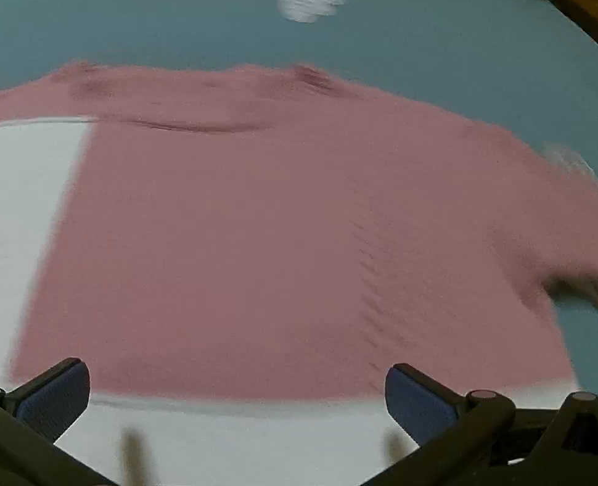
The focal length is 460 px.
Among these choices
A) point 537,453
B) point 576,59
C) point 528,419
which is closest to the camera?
point 537,453

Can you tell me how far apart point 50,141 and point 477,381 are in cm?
29.9

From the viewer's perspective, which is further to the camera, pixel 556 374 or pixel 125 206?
pixel 125 206

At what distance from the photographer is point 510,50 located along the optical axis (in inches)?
19.44

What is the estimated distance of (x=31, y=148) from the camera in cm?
27.2

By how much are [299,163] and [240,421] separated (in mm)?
166

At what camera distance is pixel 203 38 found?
399 mm

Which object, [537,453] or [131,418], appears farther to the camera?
[131,418]

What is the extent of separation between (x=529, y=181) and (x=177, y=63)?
0.980 ft

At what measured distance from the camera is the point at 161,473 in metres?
0.161

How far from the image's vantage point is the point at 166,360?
19.3 centimetres

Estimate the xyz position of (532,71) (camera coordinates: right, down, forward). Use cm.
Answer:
(28.0, -20.1, 46.6)

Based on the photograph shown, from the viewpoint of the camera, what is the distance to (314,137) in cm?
30.7

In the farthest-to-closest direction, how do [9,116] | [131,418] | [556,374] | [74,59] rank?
1. [74,59]
2. [9,116]
3. [556,374]
4. [131,418]

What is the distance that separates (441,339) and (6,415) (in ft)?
0.637

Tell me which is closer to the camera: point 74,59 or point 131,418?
point 131,418

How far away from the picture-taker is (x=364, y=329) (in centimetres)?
21.7

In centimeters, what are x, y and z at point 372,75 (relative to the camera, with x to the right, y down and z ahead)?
(6.7, -14.7, 38.5)

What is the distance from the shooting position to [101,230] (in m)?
0.235

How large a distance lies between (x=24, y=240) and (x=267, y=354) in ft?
0.490

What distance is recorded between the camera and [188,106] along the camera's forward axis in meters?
0.315

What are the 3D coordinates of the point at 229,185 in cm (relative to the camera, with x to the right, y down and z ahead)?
(-4.1, -3.4, 26.7)

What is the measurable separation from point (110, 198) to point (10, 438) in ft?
0.670
